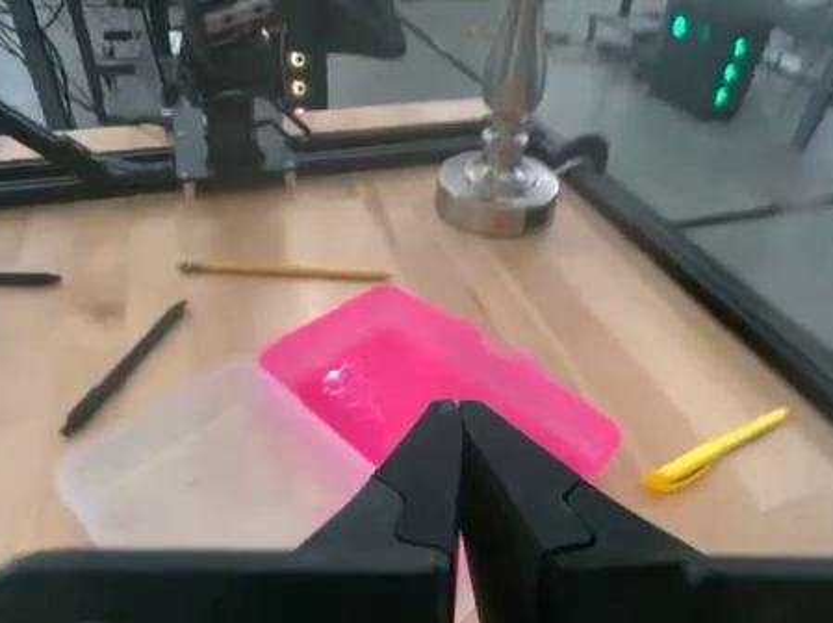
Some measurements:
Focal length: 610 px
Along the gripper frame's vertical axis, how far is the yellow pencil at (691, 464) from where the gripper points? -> 16.3 centimeters down
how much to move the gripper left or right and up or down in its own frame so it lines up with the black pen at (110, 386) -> 21.3 centimeters left / 12.7 centimeters down
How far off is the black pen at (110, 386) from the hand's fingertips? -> about 37.8 centimeters
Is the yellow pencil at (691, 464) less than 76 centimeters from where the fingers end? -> yep
